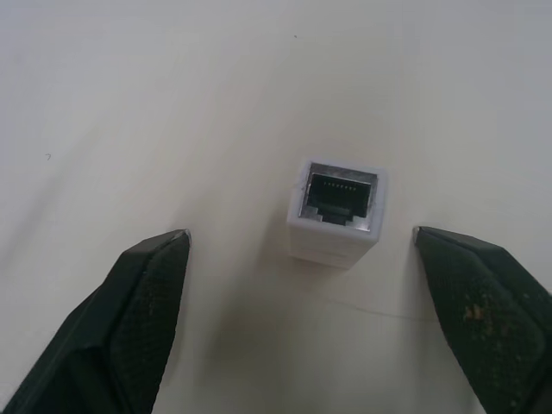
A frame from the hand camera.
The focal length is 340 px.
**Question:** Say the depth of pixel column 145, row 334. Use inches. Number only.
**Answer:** 2.6

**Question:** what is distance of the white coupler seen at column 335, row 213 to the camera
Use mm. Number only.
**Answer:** 80

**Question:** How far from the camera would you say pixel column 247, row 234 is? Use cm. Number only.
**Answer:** 10.6

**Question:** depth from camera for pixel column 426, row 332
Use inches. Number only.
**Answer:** 3.7

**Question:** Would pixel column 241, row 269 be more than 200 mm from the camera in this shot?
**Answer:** no

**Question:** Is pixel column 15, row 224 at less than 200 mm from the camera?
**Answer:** yes

